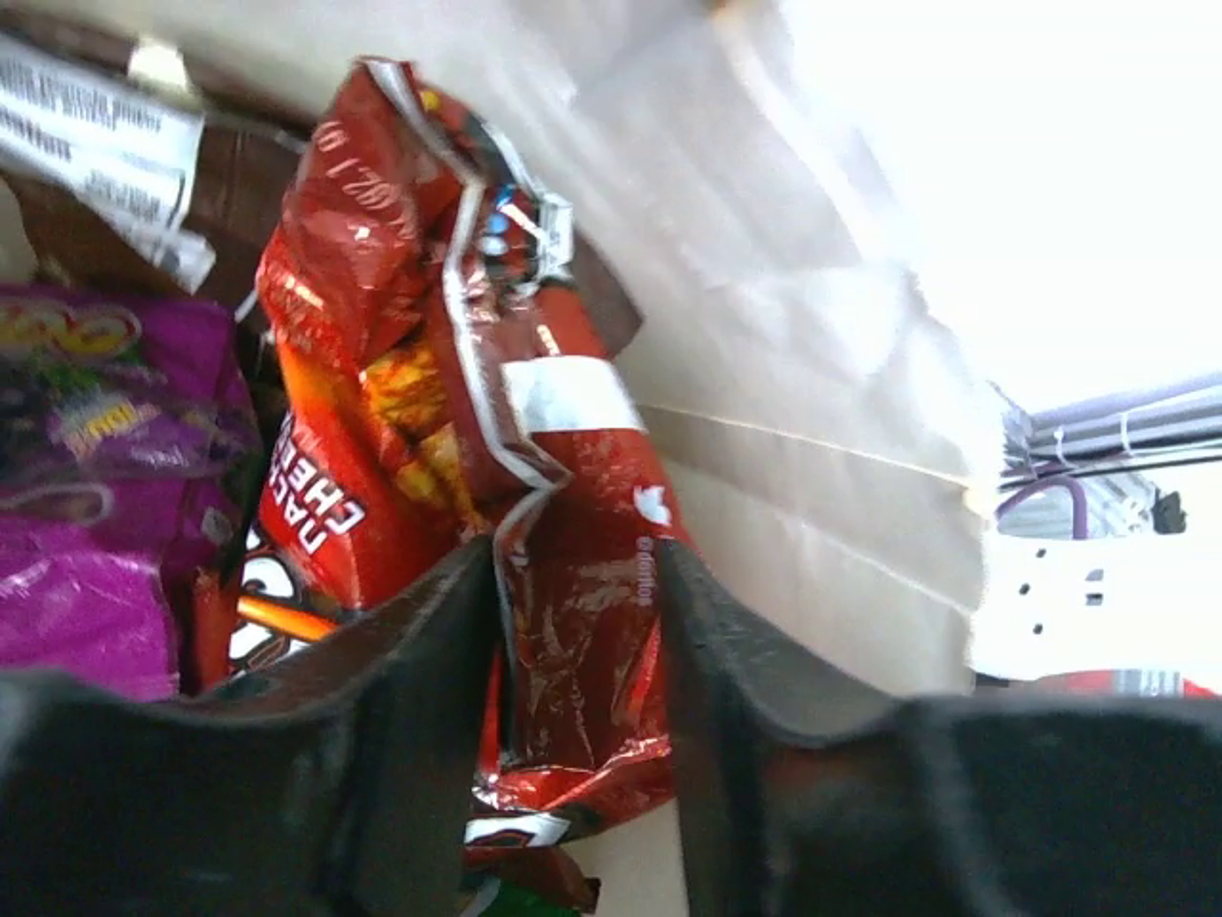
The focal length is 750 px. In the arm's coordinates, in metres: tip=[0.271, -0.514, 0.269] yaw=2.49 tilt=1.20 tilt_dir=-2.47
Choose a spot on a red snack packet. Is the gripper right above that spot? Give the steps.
Red snack packet: at (556, 497)
Spot straight below the gripper: (615, 557)
Gap right in the picture ≈ -0.015 m
Gap up in the picture ≈ 0.010 m
Picture right, in the arm's axes = (cos(yaw), sin(yaw)) = (cos(2.49), sin(2.49)) = (-0.795, 0.606)
Picture up, in the arm's axes = (-sin(yaw), cos(yaw)) = (-0.606, -0.795)
Move = gap right × picture right + gap up × picture up = -0.015 × (-0.795, 0.606) + 0.010 × (-0.606, -0.795) = (0.006, -0.017) m
Goal = tip + move = (0.271, -0.514) + (0.006, -0.017) = (0.277, -0.531) m
Length of the move = √(0.006² + (-0.017)²) = 0.018 m
Lined up (within 0.02 m)? 0.018 < 0.02, so yes
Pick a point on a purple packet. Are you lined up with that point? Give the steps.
Purple packet: at (96, 480)
Spot straight below the gripper: (615, 557)
Gap right in the picture ≈ -0.097 m
Gap up in the picture ≈ 0.025 m
Picture right, in the arm's axes = (cos(yaw), sin(yaw)) = (cos(2.49), sin(2.49)) = (-0.795, 0.606)
Picture up, in the arm's axes = (-sin(yaw), cos(yaw)) = (-0.606, -0.795)
Move = gap right × picture right + gap up × picture up = -0.097 × (-0.795, 0.606) + 0.025 × (-0.606, -0.795) = (0.062, -0.079) m
Goal = tip + move = (0.271, -0.514) + (0.062, -0.079) = (0.333, -0.593) m
Length of the move = √(0.062² + (-0.079)²) = 0.100 m
Lined up (within 0.02 m)? 0.100 ≥ 0.02, so no
